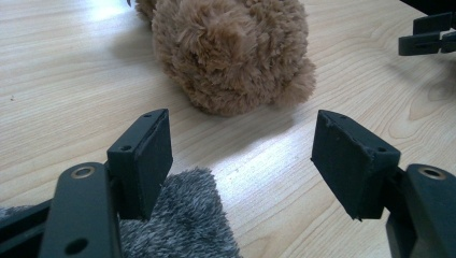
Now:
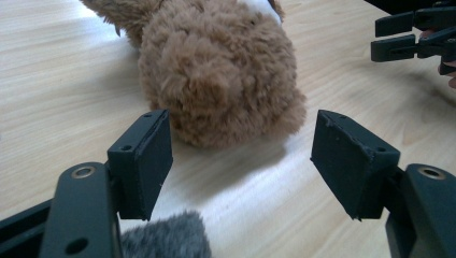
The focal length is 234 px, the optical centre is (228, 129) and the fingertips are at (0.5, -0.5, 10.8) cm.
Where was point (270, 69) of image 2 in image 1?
[284, 27]
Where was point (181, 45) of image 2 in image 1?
out of view
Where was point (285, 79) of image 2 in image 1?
[298, 39]
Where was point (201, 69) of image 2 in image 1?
[219, 18]
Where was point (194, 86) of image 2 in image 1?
[211, 35]
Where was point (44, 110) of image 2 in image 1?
[55, 74]
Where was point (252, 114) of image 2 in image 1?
[264, 74]
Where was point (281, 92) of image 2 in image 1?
[293, 54]
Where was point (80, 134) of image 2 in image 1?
[91, 98]
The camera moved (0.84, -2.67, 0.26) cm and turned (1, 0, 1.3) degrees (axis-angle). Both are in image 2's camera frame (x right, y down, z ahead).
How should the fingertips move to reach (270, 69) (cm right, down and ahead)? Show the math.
In image 1: (284, 27)
Lens distortion: small
Without the rotation = (284, 27) rotated by (-1, 0, -1.3) degrees = (281, 31)
Shift in y = 31 - 69 = -38 px
Pixels from centre = 31 - 129 = -98 px
Depth = (focal length * move down - pixels from centre * move ahead) / shift = (234 * (-2.67) - (-98) * 0.26) / (-38) = (-624.78 - (-25.48)) / (-38) = -599.3 / (-38) = 15.8 cm
Right of the camera = (x - centre x) * depth / focal length = (270 - 228) * 15.8 / 234 = 2.8 cm
Down from the camera = (y - centre y) * depth / focal length = (69 - 129) * 15.8 / 234 = -4.1 cm
From the fingertips = (right, down, depth) - fingertips = (2.8, -4.1, 15.8) - (0.5, -0.5, 10.8) = (2.3, -3.6, 5.0) cm
Between the fingers? no
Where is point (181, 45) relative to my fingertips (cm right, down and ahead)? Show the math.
In image 1: out of view, so can't triangulate
Estimated depth ≈ 14.1 cm
Right of the camera = (x - centre x) * depth / focal length = (181 - 228) * 14.1 / 234 = -2.8 cm
Down from the camera = (y - centre y) * depth / focal length = (45 - 129) * 14.1 / 234 = -5.1 cm
From the fingertips = (right, down, depth) - fingertips = (-2.8, -5.1, 14.1) - (0.5, -0.5, 10.8) = (-3.3, -4.6, 3.3) cm
Between the fingers? no
